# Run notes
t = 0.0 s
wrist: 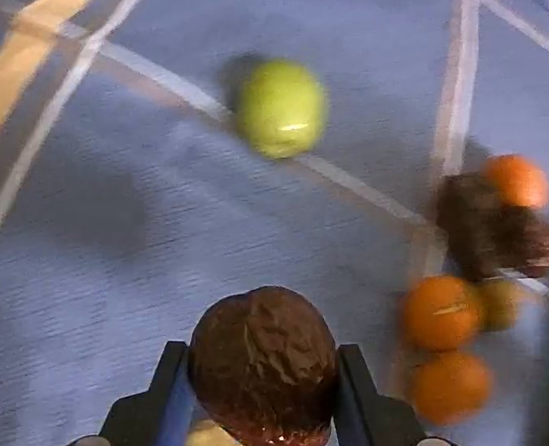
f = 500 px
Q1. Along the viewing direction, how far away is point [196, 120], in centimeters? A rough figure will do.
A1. 22

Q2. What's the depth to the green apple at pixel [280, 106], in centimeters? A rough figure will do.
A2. 20

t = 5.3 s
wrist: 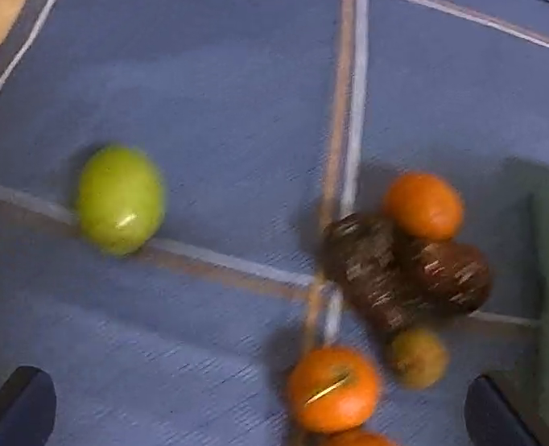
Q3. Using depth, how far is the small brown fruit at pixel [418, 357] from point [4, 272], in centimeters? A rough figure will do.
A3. 18

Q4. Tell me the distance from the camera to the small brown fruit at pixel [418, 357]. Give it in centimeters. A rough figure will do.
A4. 19

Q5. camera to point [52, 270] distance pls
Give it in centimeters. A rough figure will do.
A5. 20

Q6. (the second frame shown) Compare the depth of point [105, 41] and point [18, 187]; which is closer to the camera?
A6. point [18, 187]

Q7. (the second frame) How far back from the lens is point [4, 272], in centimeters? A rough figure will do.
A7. 20

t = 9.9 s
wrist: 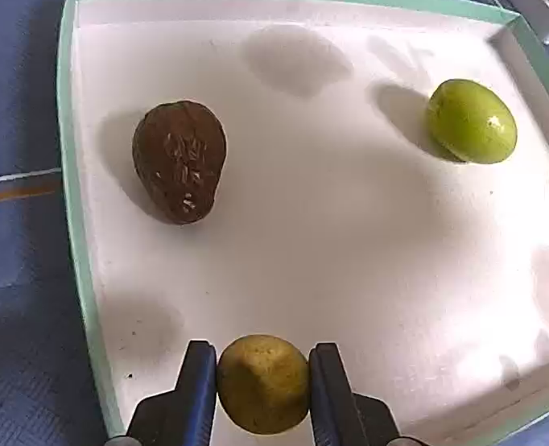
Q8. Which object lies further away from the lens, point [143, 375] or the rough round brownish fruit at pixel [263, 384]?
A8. point [143, 375]

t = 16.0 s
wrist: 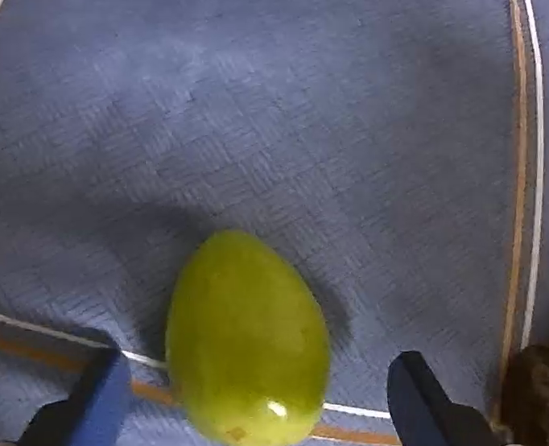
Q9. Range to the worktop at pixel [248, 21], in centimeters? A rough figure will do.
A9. 14

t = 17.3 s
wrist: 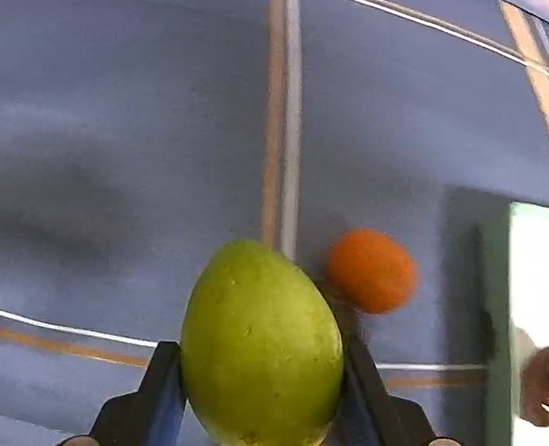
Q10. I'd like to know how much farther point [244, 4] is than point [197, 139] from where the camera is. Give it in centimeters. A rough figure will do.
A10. 4

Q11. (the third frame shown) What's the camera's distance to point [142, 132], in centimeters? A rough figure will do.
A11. 17

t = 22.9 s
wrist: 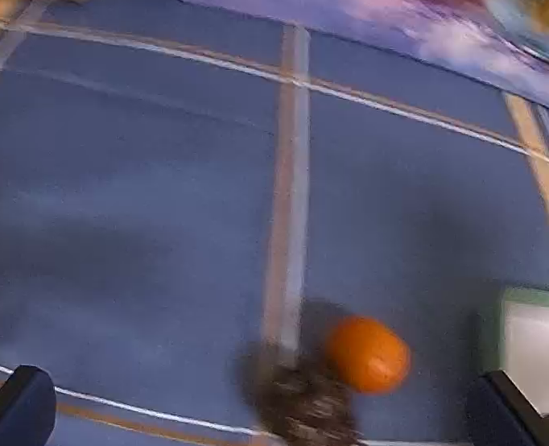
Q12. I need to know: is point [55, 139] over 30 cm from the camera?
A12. no

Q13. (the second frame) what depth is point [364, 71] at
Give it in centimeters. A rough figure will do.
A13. 27

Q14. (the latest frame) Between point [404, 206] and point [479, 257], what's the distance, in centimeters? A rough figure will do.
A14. 6

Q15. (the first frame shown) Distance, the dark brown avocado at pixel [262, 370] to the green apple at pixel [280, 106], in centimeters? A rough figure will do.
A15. 13

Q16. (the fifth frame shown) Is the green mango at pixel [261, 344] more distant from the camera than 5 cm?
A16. yes

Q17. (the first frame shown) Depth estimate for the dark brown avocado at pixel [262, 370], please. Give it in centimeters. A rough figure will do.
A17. 10

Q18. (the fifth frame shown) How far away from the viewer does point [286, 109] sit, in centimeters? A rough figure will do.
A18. 24

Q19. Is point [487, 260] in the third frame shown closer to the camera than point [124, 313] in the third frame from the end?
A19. no

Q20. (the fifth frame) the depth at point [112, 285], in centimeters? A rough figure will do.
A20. 19

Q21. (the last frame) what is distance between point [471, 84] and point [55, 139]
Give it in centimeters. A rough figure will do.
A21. 33

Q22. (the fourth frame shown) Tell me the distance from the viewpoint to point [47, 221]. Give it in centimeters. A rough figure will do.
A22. 12

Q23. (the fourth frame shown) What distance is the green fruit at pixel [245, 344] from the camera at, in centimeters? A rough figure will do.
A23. 10

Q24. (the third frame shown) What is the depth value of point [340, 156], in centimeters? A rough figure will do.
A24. 22

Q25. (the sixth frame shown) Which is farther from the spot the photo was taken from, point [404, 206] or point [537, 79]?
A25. point [537, 79]

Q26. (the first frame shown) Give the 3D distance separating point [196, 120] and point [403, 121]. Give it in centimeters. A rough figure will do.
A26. 11

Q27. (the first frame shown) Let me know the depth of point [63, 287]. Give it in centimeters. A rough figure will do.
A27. 18

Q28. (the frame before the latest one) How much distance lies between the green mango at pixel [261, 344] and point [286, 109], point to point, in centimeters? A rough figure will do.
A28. 16

